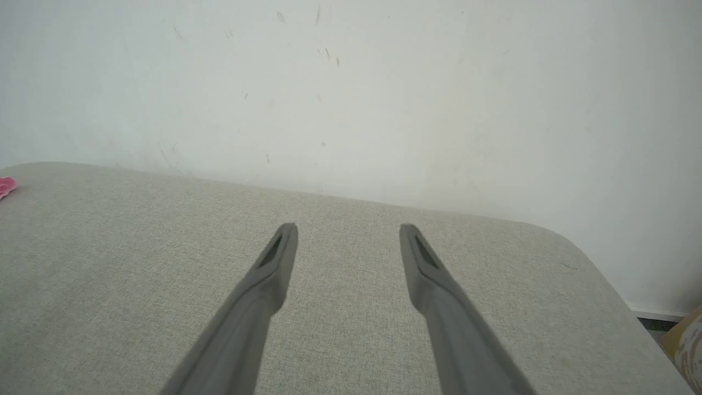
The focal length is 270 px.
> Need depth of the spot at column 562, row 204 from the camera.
52.0 centimeters.
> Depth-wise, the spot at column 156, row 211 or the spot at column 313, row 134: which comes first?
The spot at column 156, row 211.
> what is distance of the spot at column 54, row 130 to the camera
65.4 centimeters.
